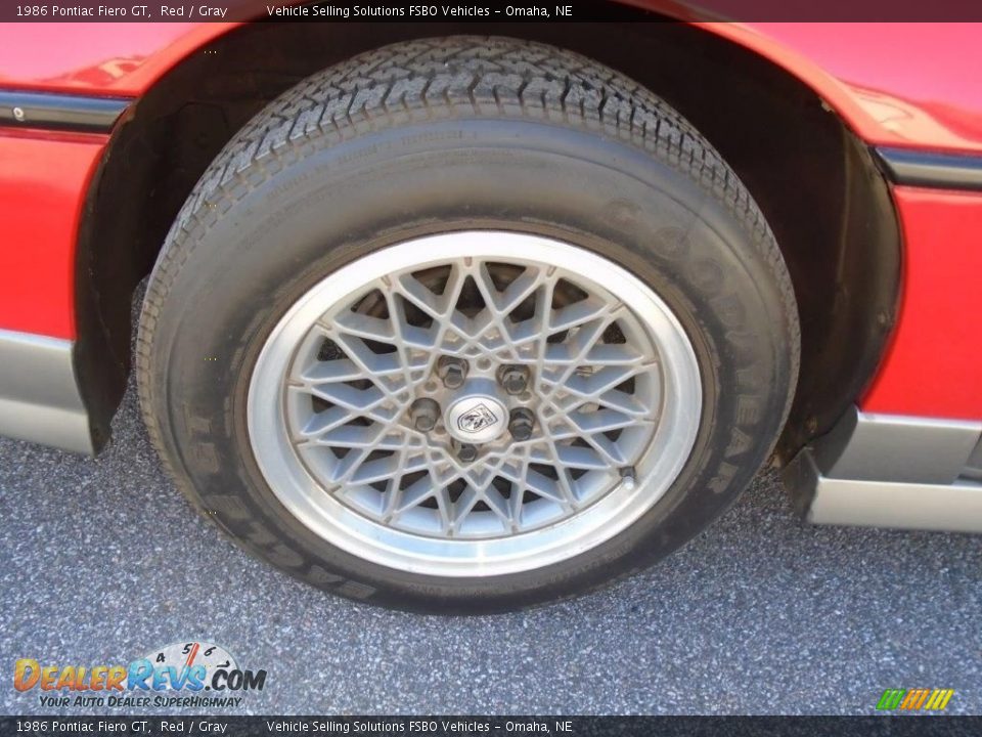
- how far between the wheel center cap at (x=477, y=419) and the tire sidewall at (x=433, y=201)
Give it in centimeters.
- 25.4 centimeters
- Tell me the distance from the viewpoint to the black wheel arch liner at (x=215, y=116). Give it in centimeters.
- 136.5 centimeters
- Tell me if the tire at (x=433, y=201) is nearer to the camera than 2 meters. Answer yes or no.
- yes
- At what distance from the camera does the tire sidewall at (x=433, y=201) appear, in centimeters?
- 113.4 centimeters
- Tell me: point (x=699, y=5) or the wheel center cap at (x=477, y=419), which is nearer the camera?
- point (x=699, y=5)
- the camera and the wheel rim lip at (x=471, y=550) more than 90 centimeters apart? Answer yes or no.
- yes
